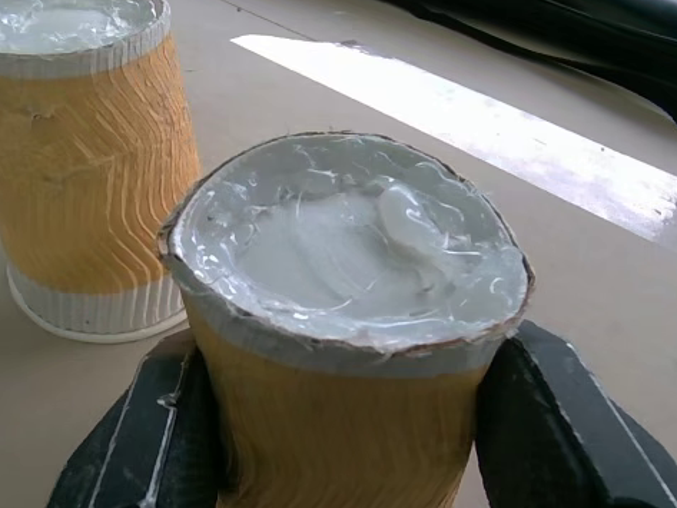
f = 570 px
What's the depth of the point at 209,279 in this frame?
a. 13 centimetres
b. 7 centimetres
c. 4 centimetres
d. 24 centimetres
b

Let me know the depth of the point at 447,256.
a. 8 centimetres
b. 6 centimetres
a

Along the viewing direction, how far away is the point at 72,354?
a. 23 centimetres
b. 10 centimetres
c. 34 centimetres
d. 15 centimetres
d

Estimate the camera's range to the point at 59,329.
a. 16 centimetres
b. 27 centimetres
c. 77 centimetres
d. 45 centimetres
a

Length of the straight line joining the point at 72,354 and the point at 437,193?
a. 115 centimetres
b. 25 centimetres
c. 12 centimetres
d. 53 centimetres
c

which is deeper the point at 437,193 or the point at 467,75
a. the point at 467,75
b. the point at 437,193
a

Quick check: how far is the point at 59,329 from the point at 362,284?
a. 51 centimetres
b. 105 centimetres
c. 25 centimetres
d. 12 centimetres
d

